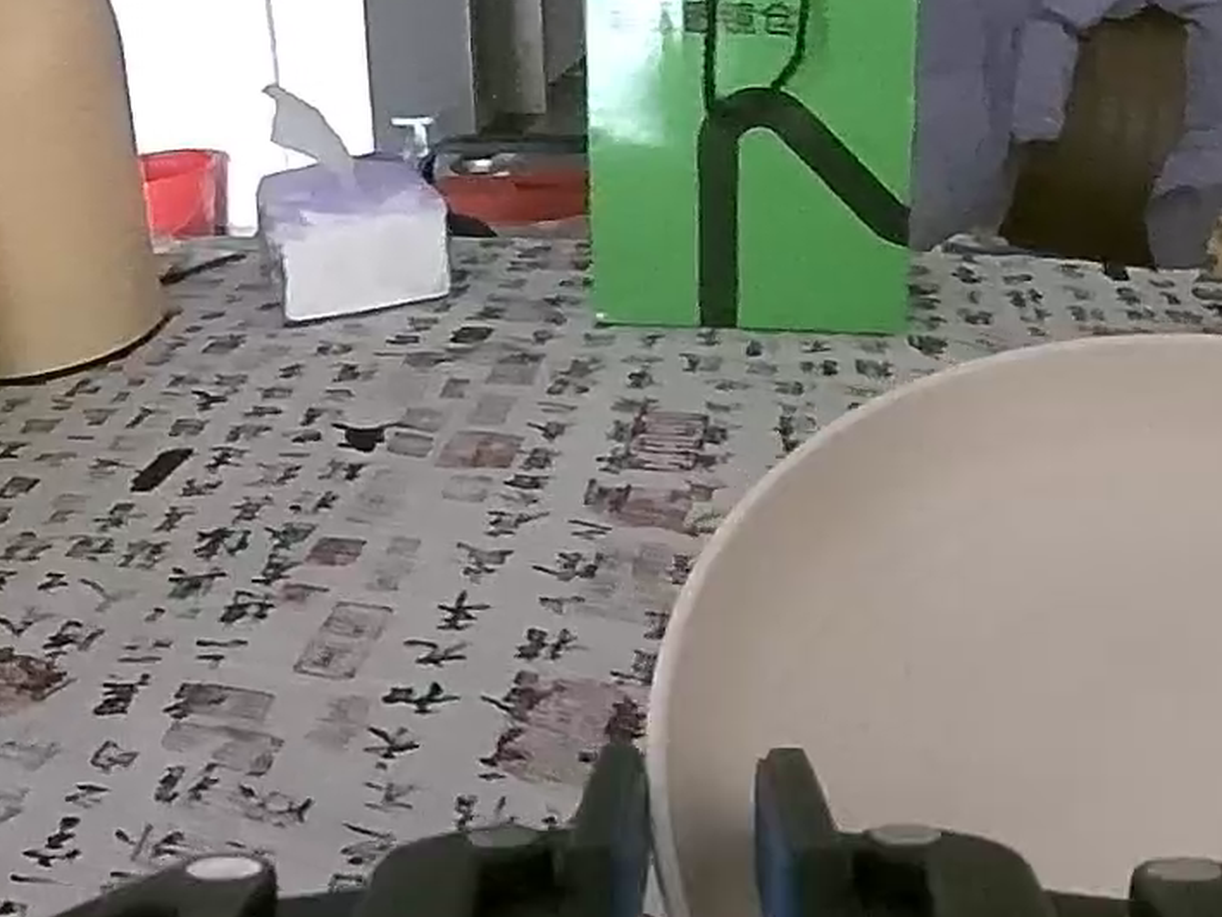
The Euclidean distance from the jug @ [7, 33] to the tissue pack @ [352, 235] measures 236mm.
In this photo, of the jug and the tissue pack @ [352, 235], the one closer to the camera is the jug.
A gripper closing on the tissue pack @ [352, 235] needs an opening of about 103mm.
